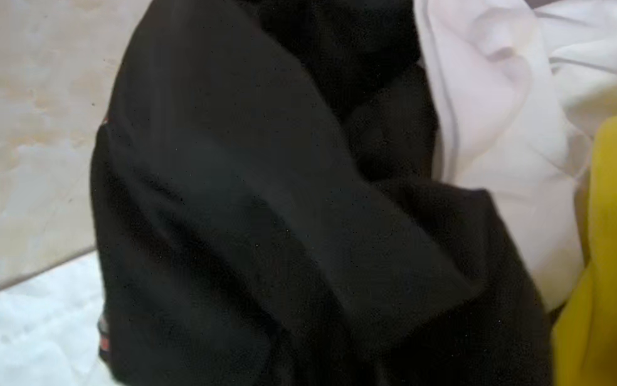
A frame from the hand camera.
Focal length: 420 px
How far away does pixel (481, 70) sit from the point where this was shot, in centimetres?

14.8 centimetres.

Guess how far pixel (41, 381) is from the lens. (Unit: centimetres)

24.2 centimetres.

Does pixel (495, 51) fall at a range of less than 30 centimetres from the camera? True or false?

True.

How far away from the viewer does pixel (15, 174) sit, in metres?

0.265 metres.

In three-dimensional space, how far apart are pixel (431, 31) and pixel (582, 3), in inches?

4.2 inches.

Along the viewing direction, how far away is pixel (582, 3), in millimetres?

187 millimetres.

